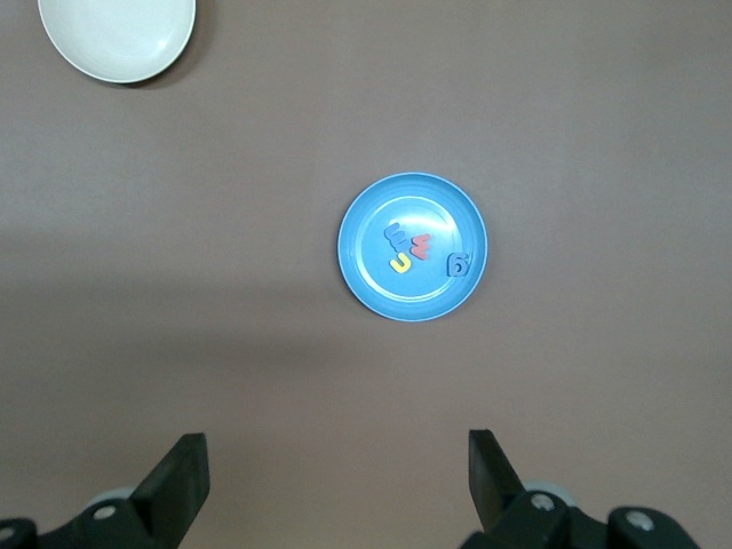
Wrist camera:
What is the Euclidean distance between the surface at <246, 248> and the surface at <559, 286>, in inches?
17.1

I'd like the distance from the camera to the surface at <60, 253>. Measure in inches.
24.0

Say the depth of the surface at <626, 74>. Measure in inches.
22.9

From the camera, how far is the surface at <559, 286>, in inches?
24.0

Estimate how far from the lens the surface at <428, 356> is. Measure in inches.
24.4

The surface at <428, 356> to the surface at <129, 72>, how far, in inches?
21.7

Less than 11 inches from the camera: is that where the surface at <246, 248> is?
No

